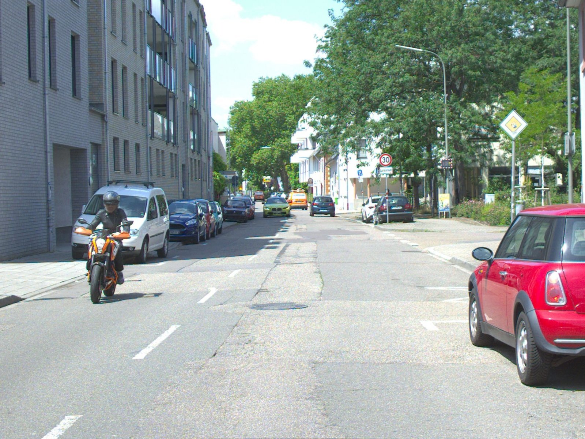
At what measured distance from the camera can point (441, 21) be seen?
67.1 metres

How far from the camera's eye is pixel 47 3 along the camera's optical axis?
33.0 meters

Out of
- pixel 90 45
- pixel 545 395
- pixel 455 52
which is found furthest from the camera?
pixel 455 52

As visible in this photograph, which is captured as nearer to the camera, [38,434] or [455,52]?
[38,434]

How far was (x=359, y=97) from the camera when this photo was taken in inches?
2659

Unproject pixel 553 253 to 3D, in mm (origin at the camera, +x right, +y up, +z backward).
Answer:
(2042, -267, -9843)

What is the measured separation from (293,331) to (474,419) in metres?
5.64

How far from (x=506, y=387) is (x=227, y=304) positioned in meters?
7.87

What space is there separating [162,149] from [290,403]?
48.4 metres

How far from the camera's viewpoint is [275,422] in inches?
330

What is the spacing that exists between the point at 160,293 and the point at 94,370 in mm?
9040

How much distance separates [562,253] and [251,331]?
529 centimetres

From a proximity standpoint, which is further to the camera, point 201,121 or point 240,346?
point 201,121

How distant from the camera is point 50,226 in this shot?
32.8 m

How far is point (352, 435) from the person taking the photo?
8072 millimetres

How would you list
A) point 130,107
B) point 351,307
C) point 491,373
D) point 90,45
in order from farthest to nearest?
point 130,107 → point 90,45 → point 351,307 → point 491,373

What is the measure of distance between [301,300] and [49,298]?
4733 millimetres

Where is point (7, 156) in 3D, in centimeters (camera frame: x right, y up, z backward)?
(-648, 144, -2842)

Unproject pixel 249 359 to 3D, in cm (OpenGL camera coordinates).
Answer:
(-40, -130, -1175)

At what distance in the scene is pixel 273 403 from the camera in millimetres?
9082

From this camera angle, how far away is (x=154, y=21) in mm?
54815

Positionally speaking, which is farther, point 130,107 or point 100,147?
point 130,107

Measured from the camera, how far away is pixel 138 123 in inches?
1943
